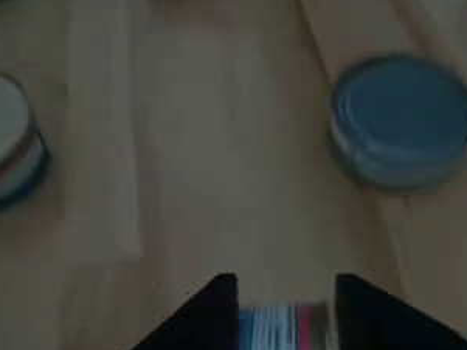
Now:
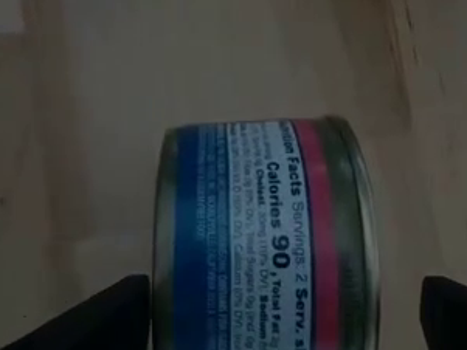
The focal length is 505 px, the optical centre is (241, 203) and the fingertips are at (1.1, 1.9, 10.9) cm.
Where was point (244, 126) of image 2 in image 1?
[264, 305]
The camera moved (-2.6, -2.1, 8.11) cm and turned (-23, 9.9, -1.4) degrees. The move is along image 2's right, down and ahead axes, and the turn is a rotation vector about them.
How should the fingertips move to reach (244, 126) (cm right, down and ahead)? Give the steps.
In image 1: (264, 305)
Lens distortion: small
Without the rotation = (264, 305) rotated by (23, -9.9, 1.4) degrees = (175, 98)
Shift in x = 175 - 244 = -69 px
Pixels from centre = 175 - 241 = -66 px
Depth = (focal length × move right - pixels from centre × move ahead) / shift = (505 × (-2.6) - (-66) × 8.11) / (-69) = (-1313 - (-535.26)) / (-69) = -777.74 / (-69) = 11.3 cm
Right of the camera = (x - centre x) × depth / focal length = (244 - 241) × 11.3 / 505 = 0.1 cm
Down from the camera = (y - centre y) × depth / focal length = (126 - 203) × 11.3 / 505 = -1.7 cm
From the fingertips = (right, down, depth) - fingertips = (0.1, -1.7, 11.3) - (1.1, 1.9, 10.9) = (-1.0, -3.6, 0.4) cm
If I closed now, would that point be between the fingertips? no
